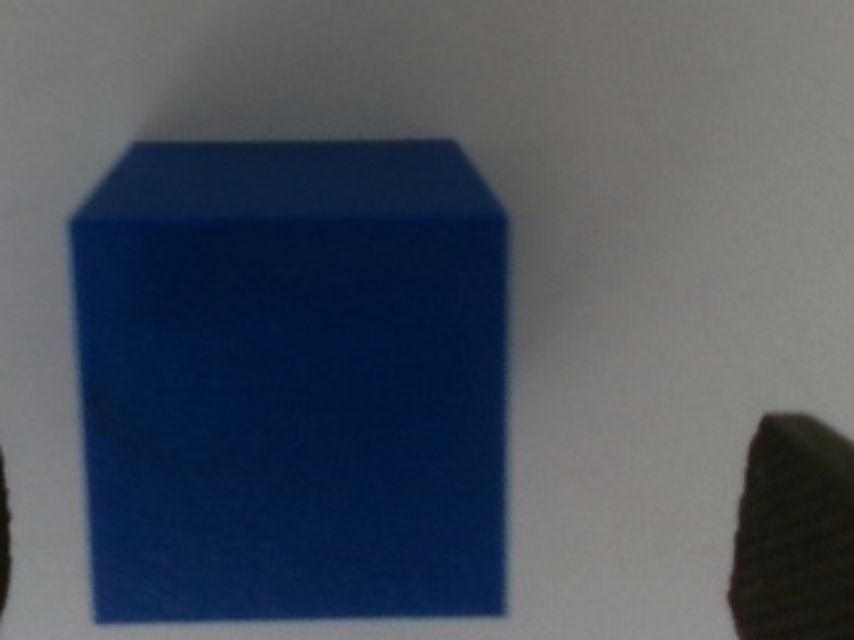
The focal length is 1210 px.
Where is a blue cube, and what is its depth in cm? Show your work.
Location: (289, 265)
Edge pixels: (81, 382), (505, 382)
Span in the image = 505 - 81 = 424 px
Real span ≈ 5.0 cm
Distance from the camera = focal length · real span / span in the image = 1210 · 5.0 / 424 = 14.3 cm
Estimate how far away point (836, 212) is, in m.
0.189
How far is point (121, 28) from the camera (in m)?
0.180
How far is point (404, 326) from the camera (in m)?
0.139
